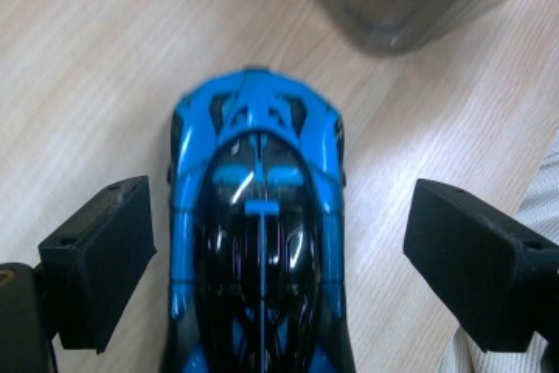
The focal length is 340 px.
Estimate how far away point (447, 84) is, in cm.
16.4
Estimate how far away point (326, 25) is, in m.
0.166
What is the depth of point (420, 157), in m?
0.156
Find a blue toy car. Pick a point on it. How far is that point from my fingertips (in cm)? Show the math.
Where the fingertips would meet: pixel (277, 209), depth: about 11.4 cm
Blue toy car: pixel (258, 314), depth: about 10.6 cm
Forward = object depth - fingertip depth = 10.6 - 11.4 = -0.8 cm
Right of the fingertips: about -0.6 cm
Down from the fingertips: about 3.3 cm
Distance = sqrt(forward^2 + right^2 + down^2) = sqrt((-0.8)^2 + (-0.6)^2 + 3.3^2) = 3.4 cm
